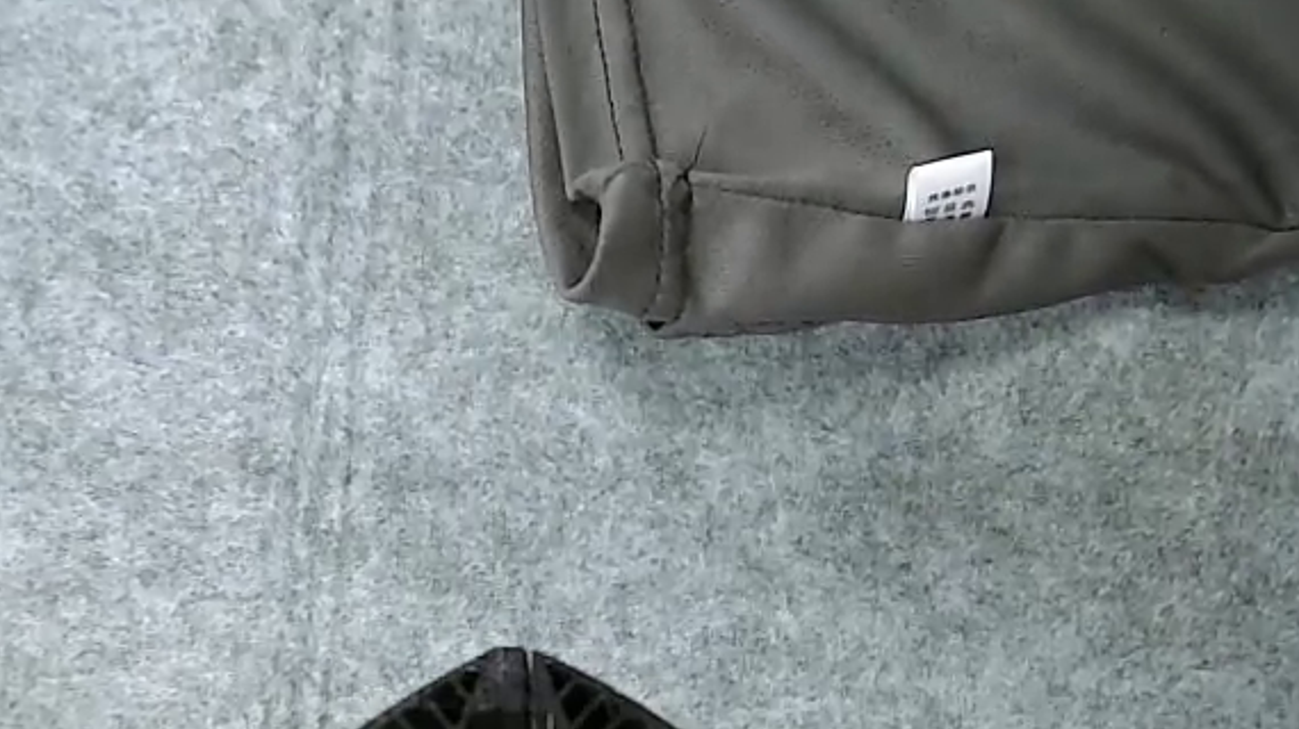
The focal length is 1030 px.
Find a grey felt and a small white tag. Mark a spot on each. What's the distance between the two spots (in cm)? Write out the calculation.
Grey felt: pixel (244, 427), depth ≈ 22.2 cm
Small white tag: pixel (953, 187), depth ≈ 19.7 cm
Gap across the image ≈ 14.9 cm
Depth gap = 22.2 - 19.7 = 2.5 cm
Total distance = √(gap across the image² + depth gap²) = √(14.9² + 2.5²) = 15.1 cm
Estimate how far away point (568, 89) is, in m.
0.207
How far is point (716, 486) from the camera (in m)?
0.212
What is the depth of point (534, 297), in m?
0.213
